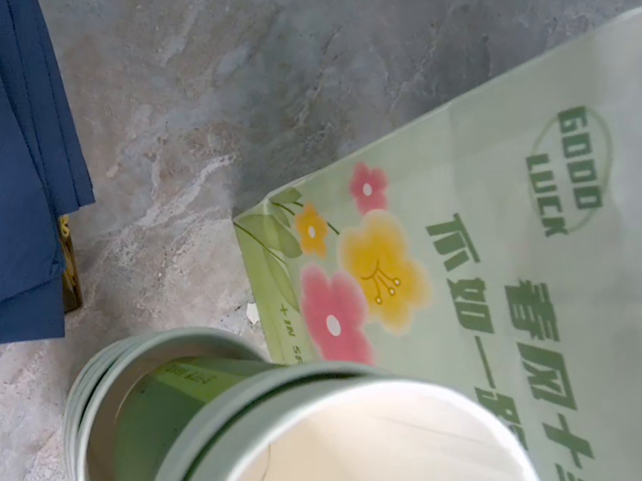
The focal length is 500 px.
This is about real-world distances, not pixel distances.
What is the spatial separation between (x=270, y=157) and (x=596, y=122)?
262 millimetres

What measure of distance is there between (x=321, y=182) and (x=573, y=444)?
15.0 centimetres

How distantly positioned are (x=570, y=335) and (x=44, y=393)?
0.274 meters

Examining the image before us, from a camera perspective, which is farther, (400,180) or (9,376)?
(9,376)

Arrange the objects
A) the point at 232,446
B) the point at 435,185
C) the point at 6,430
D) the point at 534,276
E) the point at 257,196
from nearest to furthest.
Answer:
the point at 232,446
the point at 534,276
the point at 435,185
the point at 6,430
the point at 257,196

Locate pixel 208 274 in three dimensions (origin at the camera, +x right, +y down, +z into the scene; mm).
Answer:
(-82, 23, 361)

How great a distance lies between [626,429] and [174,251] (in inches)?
10.18

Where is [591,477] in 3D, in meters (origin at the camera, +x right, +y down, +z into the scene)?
(0.087, 0.077, 0.199)

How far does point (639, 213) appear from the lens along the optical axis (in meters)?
0.166

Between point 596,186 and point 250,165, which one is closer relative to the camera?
point 596,186

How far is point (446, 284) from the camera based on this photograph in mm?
231

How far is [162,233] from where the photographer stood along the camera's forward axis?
34.6cm

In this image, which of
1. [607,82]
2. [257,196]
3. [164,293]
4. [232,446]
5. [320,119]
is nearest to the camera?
[232,446]

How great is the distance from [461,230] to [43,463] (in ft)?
0.881

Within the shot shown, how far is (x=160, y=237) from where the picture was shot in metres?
0.345

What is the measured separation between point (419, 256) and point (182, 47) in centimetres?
24.4

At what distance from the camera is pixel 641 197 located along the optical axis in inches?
6.50

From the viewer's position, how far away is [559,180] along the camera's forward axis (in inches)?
7.12

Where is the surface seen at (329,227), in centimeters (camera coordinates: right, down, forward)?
(0.2, -0.5, 28.3)

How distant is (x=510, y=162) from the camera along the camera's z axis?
19.4 cm

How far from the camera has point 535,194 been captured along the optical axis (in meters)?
0.189

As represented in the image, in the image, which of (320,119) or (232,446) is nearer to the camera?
(232,446)

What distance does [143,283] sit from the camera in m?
0.332
